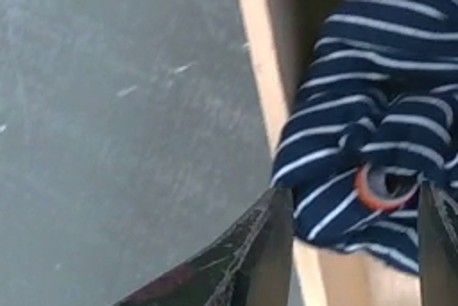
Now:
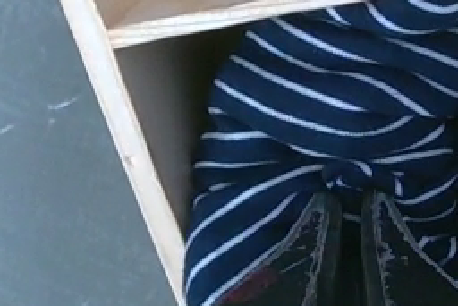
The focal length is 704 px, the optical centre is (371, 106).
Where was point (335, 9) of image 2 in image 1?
out of view
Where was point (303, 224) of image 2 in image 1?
on the gripper
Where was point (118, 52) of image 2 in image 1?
out of view
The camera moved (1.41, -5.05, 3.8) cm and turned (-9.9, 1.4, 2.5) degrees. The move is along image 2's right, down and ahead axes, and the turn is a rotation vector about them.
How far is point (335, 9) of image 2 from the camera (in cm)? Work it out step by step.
Same point in image 1: out of view, so can't triangulate
Estimated depth ≈ 13.0 cm
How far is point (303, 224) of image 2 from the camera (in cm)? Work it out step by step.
Same point in image 1: it moves with the camera, so can't triangulate
Estimated depth ≈ 11.7 cm
